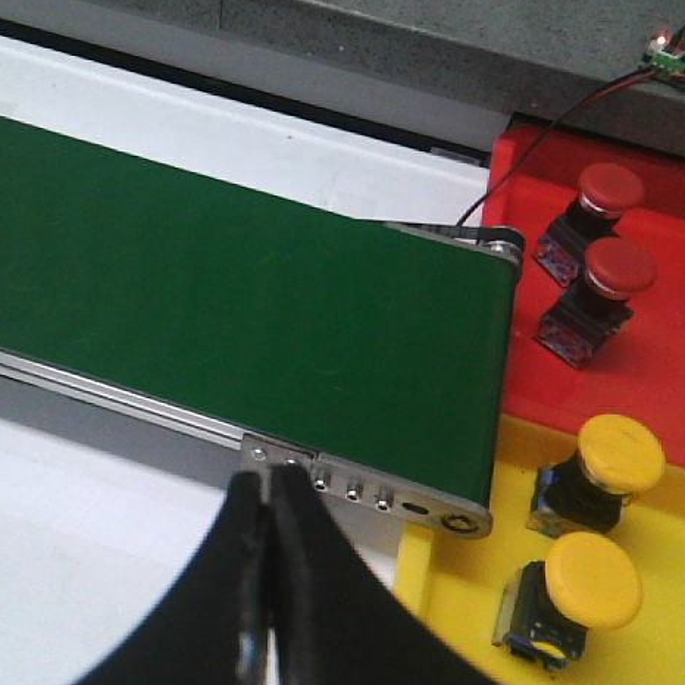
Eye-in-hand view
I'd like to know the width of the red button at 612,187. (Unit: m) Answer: I'd estimate 0.036 m.
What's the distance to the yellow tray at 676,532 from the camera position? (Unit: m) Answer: The yellow tray at 676,532 sits about 0.382 m away.
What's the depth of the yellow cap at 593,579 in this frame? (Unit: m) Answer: About 0.286 m.
